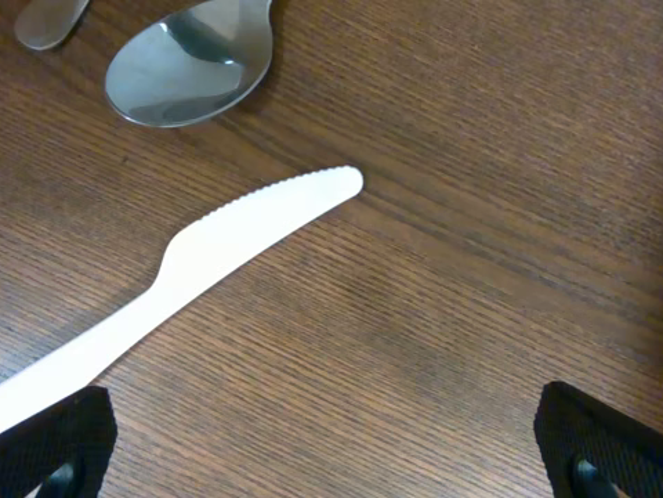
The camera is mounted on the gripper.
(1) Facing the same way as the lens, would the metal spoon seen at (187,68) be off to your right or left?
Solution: Left.
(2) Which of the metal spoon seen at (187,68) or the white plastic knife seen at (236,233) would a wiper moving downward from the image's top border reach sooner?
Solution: The metal spoon.
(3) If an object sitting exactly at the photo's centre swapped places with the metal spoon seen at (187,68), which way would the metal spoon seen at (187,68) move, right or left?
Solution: Right.
